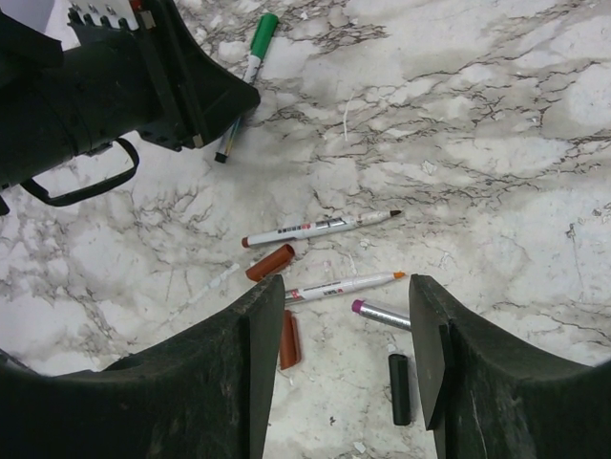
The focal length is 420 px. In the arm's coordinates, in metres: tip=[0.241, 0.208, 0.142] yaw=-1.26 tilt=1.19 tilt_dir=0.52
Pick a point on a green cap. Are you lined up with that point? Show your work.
Green cap: at (261, 32)
Spot straight below the gripper: (445, 308)
Error right in the image ≈ -0.149 m
Error up in the image ≈ 0.249 m
Image right, in the arm's axes = (cos(yaw), sin(yaw)) = (cos(-1.26), sin(-1.26)) = (0.306, -0.952)
Image up, in the arm's axes = (-sin(yaw), cos(yaw)) = (0.952, 0.306)
Move = error right × image right + error up × image up = -0.149 × (0.306, -0.952) + 0.249 × (0.952, 0.306) = (0.191, 0.218) m
New position = tip + move = (0.241, 0.208) + (0.191, 0.218) = (0.432, 0.426) m
Distance to move = √(0.191² + 0.218²) = 0.290 m
Lined up (within 0.02 m)? 0.290 ≥ 0.02, so no
